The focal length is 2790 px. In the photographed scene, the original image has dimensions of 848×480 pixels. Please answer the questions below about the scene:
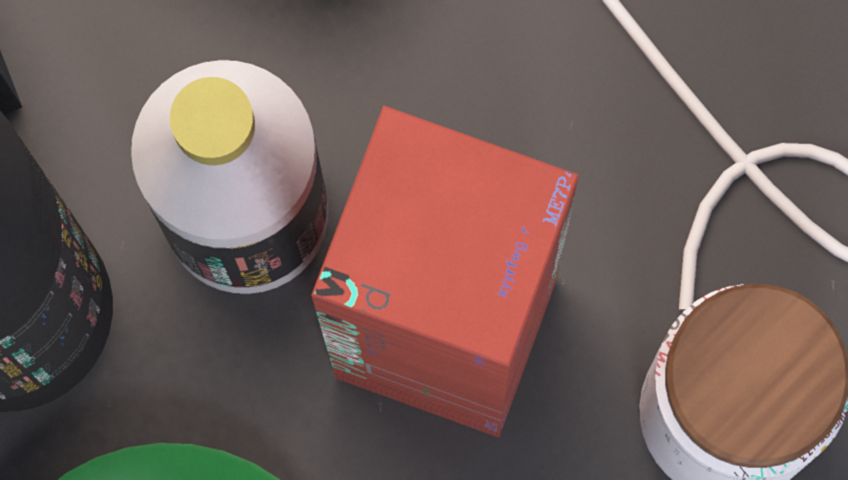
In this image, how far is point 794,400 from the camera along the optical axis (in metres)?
1.04

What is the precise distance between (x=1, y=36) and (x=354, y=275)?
11.68 inches

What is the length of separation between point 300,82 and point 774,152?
20.3cm

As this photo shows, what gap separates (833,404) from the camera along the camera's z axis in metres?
1.04

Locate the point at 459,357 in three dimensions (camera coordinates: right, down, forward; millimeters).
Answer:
(12, 41, 975)

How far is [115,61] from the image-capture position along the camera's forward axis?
46.78 inches

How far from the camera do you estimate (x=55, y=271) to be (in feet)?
3.32

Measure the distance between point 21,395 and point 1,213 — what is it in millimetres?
211

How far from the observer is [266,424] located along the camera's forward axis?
1.16 m

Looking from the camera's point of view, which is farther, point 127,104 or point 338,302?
point 127,104

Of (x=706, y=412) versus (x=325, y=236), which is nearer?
(x=706, y=412)

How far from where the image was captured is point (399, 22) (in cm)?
119.0

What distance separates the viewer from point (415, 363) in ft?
3.38

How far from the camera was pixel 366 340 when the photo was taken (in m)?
1.02

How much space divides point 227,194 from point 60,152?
17.1 centimetres

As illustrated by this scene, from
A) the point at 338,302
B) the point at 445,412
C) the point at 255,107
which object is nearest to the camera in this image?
the point at 338,302

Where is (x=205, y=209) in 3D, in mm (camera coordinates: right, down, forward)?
(-81, -11, 1039)
